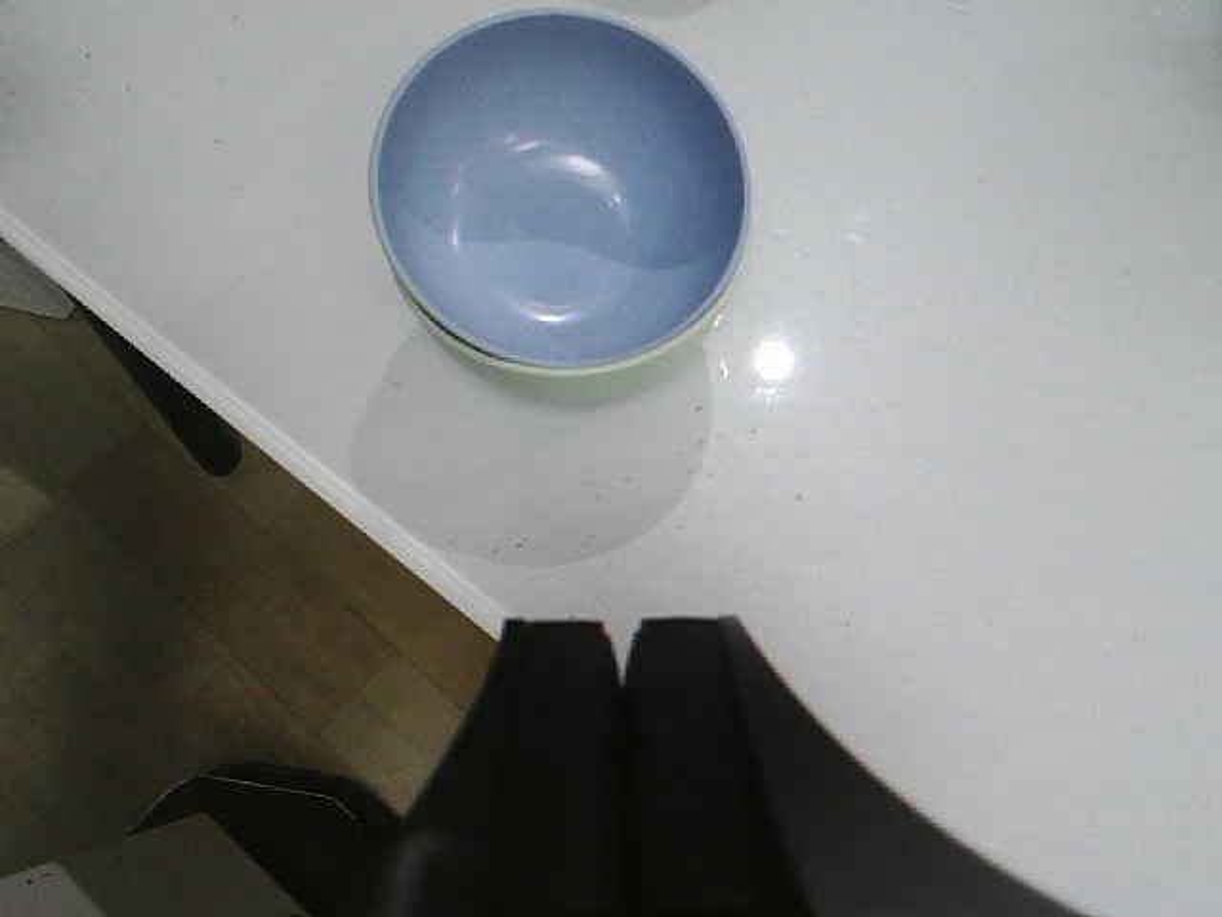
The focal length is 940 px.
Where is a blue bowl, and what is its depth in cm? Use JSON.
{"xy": [558, 170], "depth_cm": 39.0}
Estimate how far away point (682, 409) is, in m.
0.374
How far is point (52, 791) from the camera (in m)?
1.088
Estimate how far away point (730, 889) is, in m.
0.075
